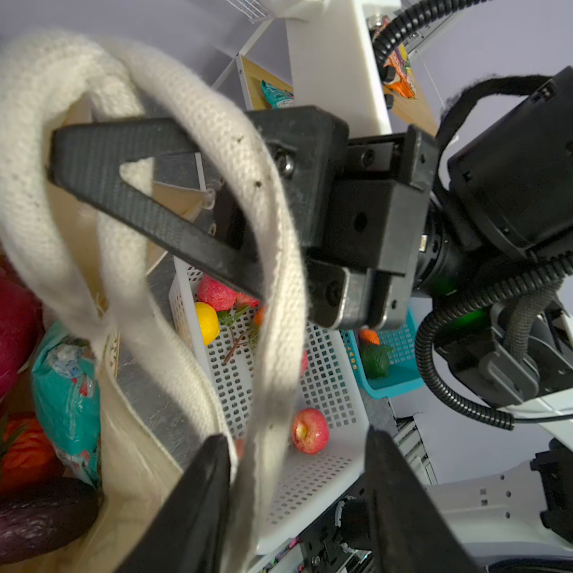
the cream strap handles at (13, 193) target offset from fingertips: left: 6.8 cm, then up: 6.2 cm, then forward: 2.4 cm
